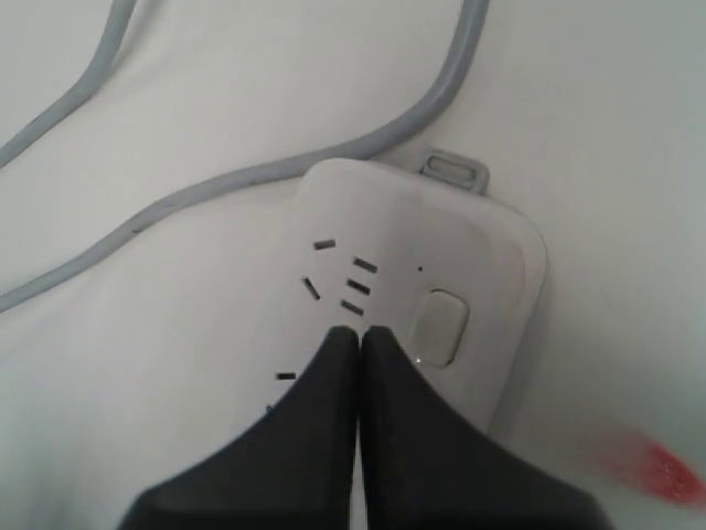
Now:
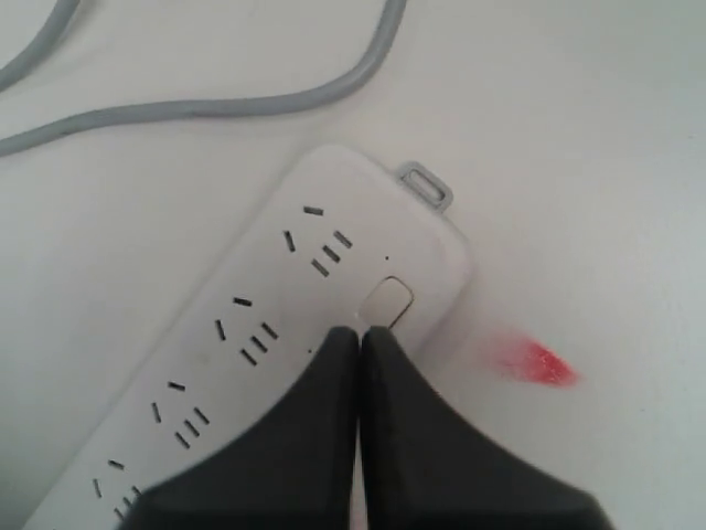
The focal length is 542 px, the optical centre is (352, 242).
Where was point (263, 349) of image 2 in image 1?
hidden
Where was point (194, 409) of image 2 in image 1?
hidden
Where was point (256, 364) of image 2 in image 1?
hidden
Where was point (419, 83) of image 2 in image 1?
[498, 88]
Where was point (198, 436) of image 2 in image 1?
hidden
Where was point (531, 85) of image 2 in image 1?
[658, 88]
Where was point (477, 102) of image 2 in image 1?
[577, 112]
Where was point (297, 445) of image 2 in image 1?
on the gripper
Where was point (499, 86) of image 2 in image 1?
[610, 91]
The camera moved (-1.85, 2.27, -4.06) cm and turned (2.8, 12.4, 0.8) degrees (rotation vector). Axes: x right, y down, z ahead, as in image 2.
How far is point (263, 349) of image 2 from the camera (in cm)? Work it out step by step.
Match in image 1: hidden, so can't triangulate
Estimated depth: about 19.1 cm
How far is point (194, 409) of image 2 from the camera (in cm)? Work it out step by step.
Match in image 1: hidden, so can't triangulate
Estimated depth: about 19.7 cm
